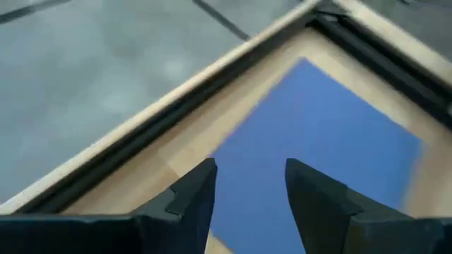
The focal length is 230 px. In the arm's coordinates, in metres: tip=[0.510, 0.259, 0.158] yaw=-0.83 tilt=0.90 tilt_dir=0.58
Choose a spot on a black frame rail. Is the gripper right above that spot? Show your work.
Black frame rail: pixel (407, 76)
Where the gripper would land: (210, 221)
Error right in the picture: about 0.339 m
Error up in the picture: about 0.244 m
Picture right, in the arm's axes = (cos(yaw), sin(yaw)) = (cos(-0.83), sin(-0.83)) = (0.675, -0.738)
Picture up, in the arm's axes = (-sin(yaw), cos(yaw)) = (0.738, 0.675)
Move = error right * picture right + error up * picture up = 0.339 * (0.675, -0.738) + 0.244 * (0.738, 0.675) = (0.409, -0.085) m
Goal = tip + move = (0.510, 0.259) + (0.409, -0.085) = (0.919, 0.174) m
Length of the move = sqrt(0.409^2 + (-0.085)^2) = 0.418 m
Lined up (within 0.02 m)? 0.418 >= 0.02, so no
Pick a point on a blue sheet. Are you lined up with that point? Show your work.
Blue sheet: pixel (313, 124)
Where the gripper would land: (210, 221)
Error right in the picture: about 0.142 m
Error up in the picture: about 0.132 m
Picture right, in the arm's axes = (cos(yaw), sin(yaw)) = (cos(-0.83), sin(-0.83)) = (0.675, -0.738)
Picture up, in the arm's axes = (-sin(yaw), cos(yaw)) = (0.738, 0.675)
Move = error right * picture right + error up * picture up = 0.142 * (0.675, -0.738) + 0.132 * (0.738, 0.675) = (0.193, -0.016) m
Goal = tip + move = (0.510, 0.259) + (0.193, -0.016) = (0.703, 0.243) m
Length of the move = sqrt(0.193^2 + (-0.016)^2) = 0.194 m
Lined up (within 0.02 m)? 0.194 >= 0.02, so no
